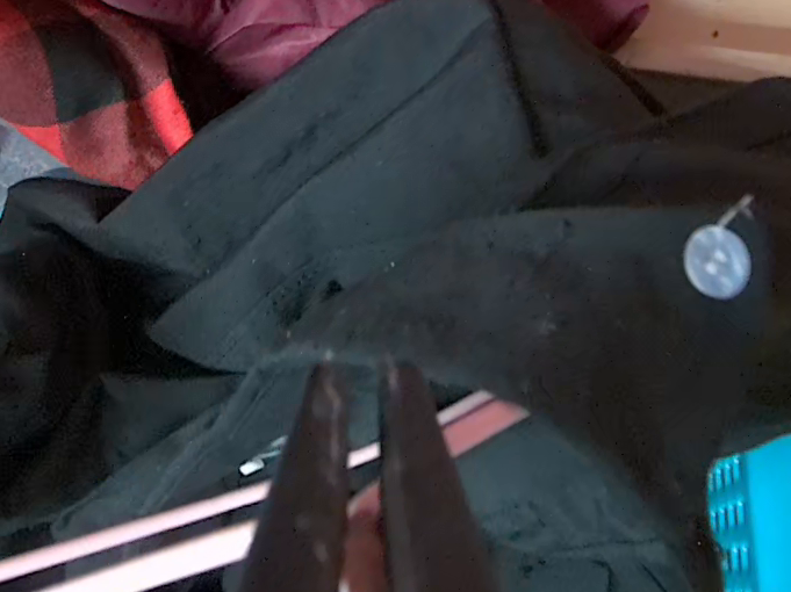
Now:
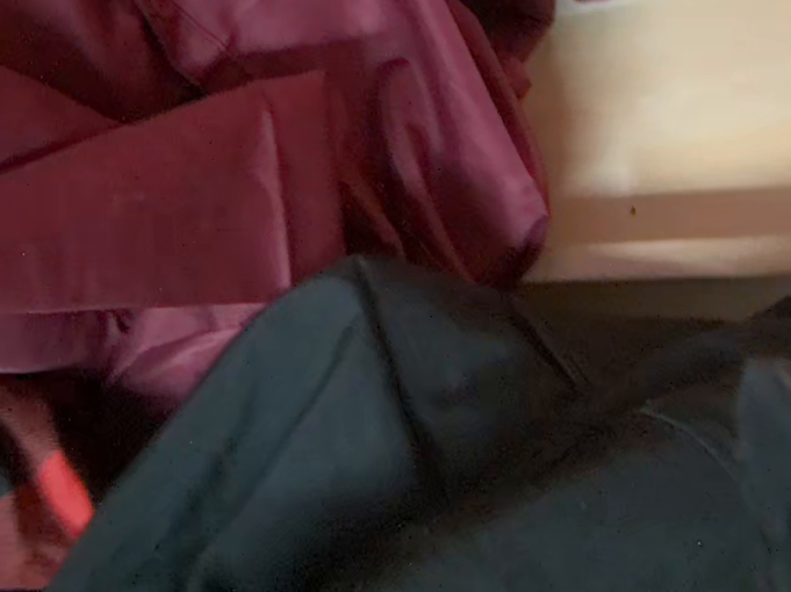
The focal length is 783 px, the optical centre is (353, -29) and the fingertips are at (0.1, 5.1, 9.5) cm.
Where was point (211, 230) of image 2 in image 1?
out of view
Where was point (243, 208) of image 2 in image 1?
out of view
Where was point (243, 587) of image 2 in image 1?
[336, 218]
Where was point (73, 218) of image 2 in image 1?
out of view
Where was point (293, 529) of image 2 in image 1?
[400, 179]
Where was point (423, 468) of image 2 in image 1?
[537, 150]
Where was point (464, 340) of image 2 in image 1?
[579, 66]
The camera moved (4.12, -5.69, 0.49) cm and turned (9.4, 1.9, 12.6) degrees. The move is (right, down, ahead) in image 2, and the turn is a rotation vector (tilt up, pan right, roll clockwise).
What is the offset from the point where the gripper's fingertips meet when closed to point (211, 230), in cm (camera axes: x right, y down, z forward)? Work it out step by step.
In image 1: out of view, so can't triangulate
Estimated depth: about 28.4 cm
Right of the camera: about -5.1 cm
Down from the camera: about 8.8 cm
Offset = (right, down, depth) - fingertips = (-5.1, 8.8, 28.4) - (0.1, 5.1, 9.5) = (-5.2, 3.7, 18.9) cm
Would the fingertips close on that exact spot? no
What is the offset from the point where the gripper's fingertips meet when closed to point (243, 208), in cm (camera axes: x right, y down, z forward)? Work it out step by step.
In image 1: out of view, so can't triangulate
Estimated depth: about 29.5 cm
Right of the camera: about -4.2 cm
Down from the camera: about 8.4 cm
Offset = (right, down, depth) - fingertips = (-4.2, 8.4, 29.5) - (0.1, 5.1, 9.5) = (-4.3, 3.3, 20.0) cm
Would the fingertips close on that exact spot? no
